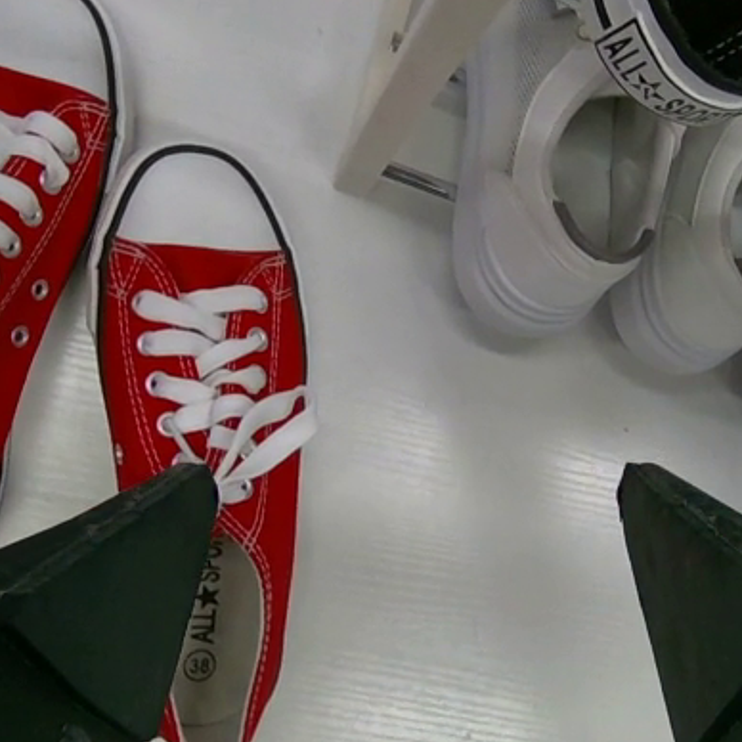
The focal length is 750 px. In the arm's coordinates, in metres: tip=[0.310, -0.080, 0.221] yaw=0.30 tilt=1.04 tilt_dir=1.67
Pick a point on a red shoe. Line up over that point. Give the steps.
Red shoe: pixel (196, 287)
Where the gripper would land: (298, 479)
Gap right in the picture ≈ -0.043 m
Gap up in the picture ≈ 0.075 m
Picture right, in the arm's axes = (cos(yaw), sin(yaw)) = (cos(0.30), sin(0.30)) = (0.955, 0.296)
Picture up, in the arm's axes = (-sin(yaw), cos(yaw)) = (-0.296, 0.955)
Move = gap right × picture right + gap up × picture up = -0.043 × (0.955, 0.296) + 0.075 × (-0.296, 0.955) = (-0.063, 0.059) m
Goal = tip + move = (0.310, -0.080) + (-0.063, 0.059) = (0.247, -0.021) m
Distance to move = √((-0.063)² + 0.059²) = 0.086 m
Lined up already (within 0.02 m)? 0.086 ≥ 0.02, so no
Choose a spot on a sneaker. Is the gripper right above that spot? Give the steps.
Sneaker: pixel (551, 96)
Where the gripper would land: (298, 479)
Gap right in the picture ≈ 0.088 m
Gap up in the picture ≈ 0.151 m
Picture right, in the arm's axes = (cos(yaw), sin(yaw)) = (cos(0.30), sin(0.30)) = (0.955, 0.296)
Picture up, in the arm's axes = (-sin(yaw), cos(yaw)) = (-0.296, 0.955)
Move = gap right × picture right + gap up × picture up = 0.088 × (0.955, 0.296) + 0.151 × (-0.296, 0.955) = (0.039, 0.170) m
Goal = tip + move = (0.310, -0.080) + (0.039, 0.170) = (0.349, 0.090) m
Distance to move = √(0.039² + 0.170²) = 0.174 m
Lined up (within 0.02 m)? 0.174 ≥ 0.02, so no
